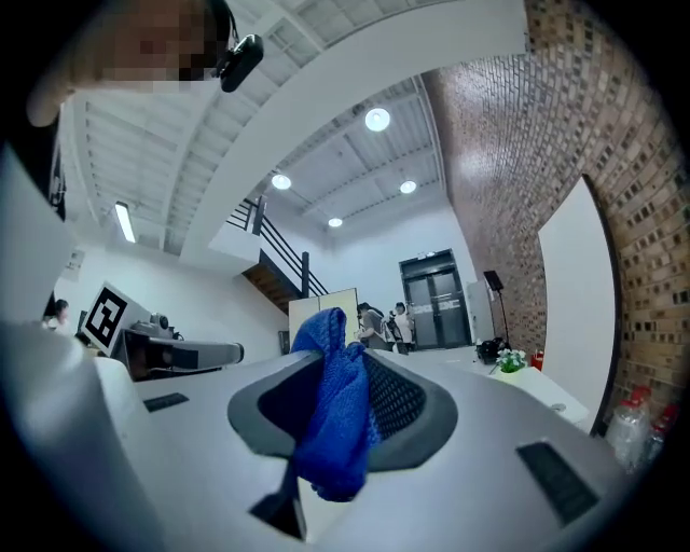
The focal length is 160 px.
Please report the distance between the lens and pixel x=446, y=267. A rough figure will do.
506cm
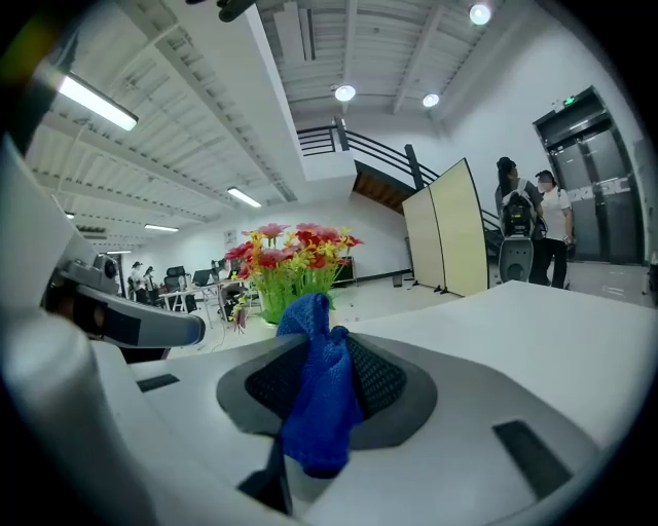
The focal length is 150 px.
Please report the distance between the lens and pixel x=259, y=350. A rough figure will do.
7cm
